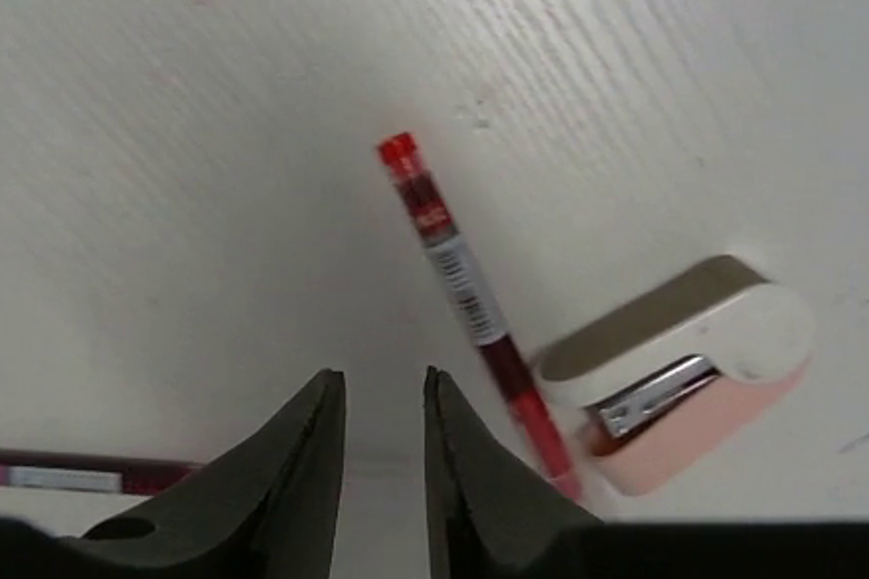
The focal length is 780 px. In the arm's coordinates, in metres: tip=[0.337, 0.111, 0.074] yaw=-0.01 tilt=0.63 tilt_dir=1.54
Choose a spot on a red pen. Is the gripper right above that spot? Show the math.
Red pen: at (447, 251)
Where the gripper would land: (390, 307)
Error right in the image ≈ 0.015 m
Error up in the image ≈ 0.016 m
Image right, in the arm's axes = (cos(yaw), sin(yaw)) = (cos(-0.01), sin(-0.01)) = (1.000, -0.010)
Image up, in the arm's axes = (-sin(yaw), cos(yaw)) = (0.010, 1.000)
Move = error right · image right + error up · image up = 0.015 · (1.000, -0.010) + 0.016 · (0.010, 1.000) = (0.015, 0.016) m
New position = tip + move = (0.337, 0.111) + (0.015, 0.016) = (0.352, 0.127) m
Distance to move = √(0.015² + 0.016²) = 0.022 m
Lined up (within 0.02 m)? 0.022 ≥ 0.02, so no
